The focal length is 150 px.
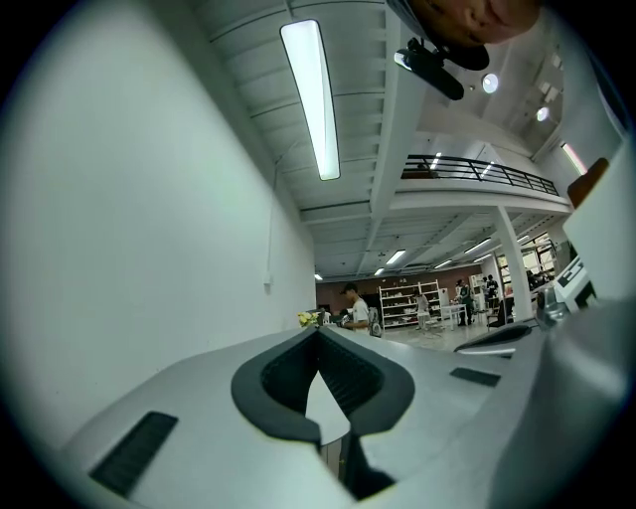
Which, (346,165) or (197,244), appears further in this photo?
(346,165)

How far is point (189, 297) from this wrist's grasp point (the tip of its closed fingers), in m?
0.626

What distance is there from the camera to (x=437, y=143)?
2.988 m

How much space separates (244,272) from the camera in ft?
2.803

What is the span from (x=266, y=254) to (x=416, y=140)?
478.1 centimetres

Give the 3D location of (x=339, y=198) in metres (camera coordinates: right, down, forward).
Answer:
(0.329, -0.833, 2.110)

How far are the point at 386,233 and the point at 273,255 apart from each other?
2.891 m

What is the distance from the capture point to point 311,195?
201.8 cm

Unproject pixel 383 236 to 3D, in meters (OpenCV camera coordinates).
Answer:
(1.605, -0.463, 3.459)

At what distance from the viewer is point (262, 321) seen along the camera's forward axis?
0.974m

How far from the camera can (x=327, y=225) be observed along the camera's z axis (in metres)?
2.874

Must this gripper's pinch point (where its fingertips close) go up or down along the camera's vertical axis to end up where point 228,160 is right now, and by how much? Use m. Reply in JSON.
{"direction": "up", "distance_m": 0.611}

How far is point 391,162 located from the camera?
125.1 centimetres

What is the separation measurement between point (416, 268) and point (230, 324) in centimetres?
597.4

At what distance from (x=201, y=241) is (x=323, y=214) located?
192.3cm

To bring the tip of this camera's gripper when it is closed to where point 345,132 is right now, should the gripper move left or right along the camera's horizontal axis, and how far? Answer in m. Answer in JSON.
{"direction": "right", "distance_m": 0.260}

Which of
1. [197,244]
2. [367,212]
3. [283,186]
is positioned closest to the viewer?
[197,244]

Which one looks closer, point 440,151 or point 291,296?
point 291,296

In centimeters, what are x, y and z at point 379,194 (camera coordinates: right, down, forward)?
(76.8, -75.2, 170.7)

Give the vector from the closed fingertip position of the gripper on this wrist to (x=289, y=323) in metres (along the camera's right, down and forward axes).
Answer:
(-0.283, 0.643, 1.327)

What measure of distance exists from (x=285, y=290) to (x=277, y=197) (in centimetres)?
95.5

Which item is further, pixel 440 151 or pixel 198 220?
pixel 440 151

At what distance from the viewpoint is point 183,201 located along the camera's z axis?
1.519 ft

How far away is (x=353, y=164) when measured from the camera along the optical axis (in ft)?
5.020

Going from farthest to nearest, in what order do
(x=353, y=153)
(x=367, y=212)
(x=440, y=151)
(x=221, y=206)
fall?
1. (x=440, y=151)
2. (x=367, y=212)
3. (x=353, y=153)
4. (x=221, y=206)

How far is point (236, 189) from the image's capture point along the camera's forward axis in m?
0.812

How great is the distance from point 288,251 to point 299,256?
41.8cm
